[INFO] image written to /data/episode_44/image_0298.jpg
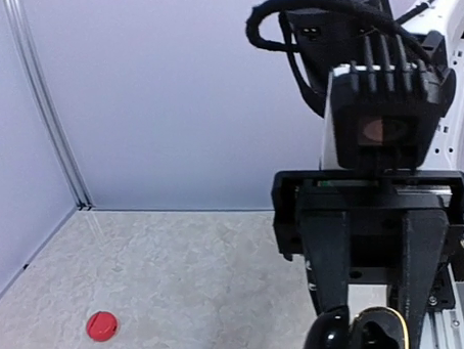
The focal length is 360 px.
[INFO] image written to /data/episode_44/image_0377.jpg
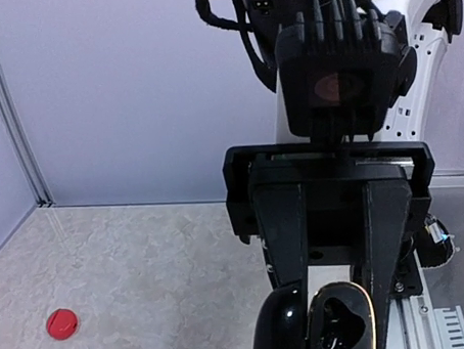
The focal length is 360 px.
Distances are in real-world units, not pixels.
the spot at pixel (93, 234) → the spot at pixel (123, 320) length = 242 mm
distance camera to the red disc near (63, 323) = 446 mm
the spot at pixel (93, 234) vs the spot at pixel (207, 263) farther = the spot at pixel (93, 234)
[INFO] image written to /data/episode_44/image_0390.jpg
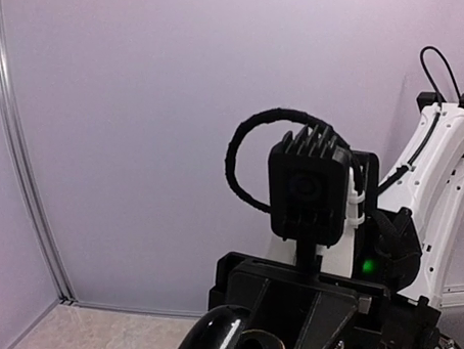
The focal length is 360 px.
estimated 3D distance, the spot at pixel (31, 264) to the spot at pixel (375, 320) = 828 mm
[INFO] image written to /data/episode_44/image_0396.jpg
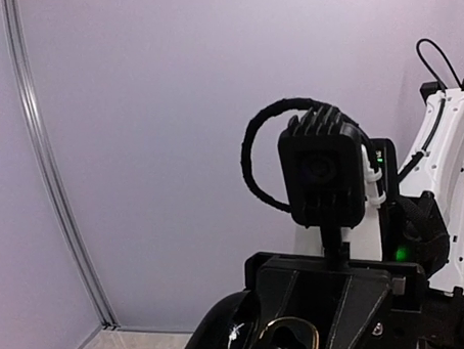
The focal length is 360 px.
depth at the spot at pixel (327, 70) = 577 mm
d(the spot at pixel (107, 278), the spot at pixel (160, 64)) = 531 mm
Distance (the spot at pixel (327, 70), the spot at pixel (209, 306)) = 548 mm
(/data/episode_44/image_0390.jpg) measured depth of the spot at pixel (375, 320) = 172 mm
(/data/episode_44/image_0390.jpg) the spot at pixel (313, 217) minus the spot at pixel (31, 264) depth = -603 mm
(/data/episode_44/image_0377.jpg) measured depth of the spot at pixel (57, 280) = 550 mm
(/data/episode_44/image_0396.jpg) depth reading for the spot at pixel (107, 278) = 848 mm
